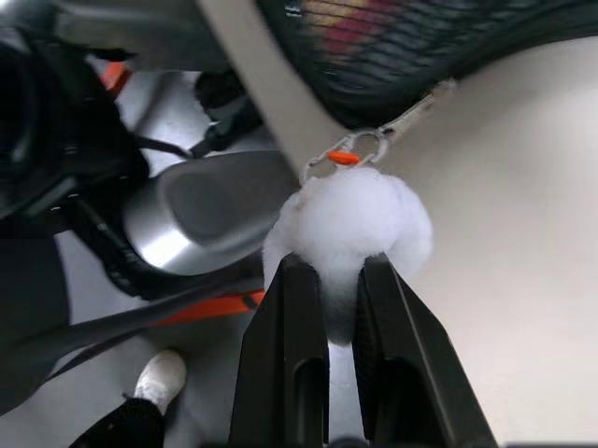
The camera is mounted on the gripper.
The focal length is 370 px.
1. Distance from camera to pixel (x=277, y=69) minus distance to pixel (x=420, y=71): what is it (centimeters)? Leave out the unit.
2.3
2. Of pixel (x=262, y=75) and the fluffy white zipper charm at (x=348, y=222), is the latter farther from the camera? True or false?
False
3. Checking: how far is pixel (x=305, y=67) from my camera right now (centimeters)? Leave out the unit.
15.9
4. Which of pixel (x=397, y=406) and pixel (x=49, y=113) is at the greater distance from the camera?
pixel (x=49, y=113)
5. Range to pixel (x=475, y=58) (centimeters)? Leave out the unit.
15.1
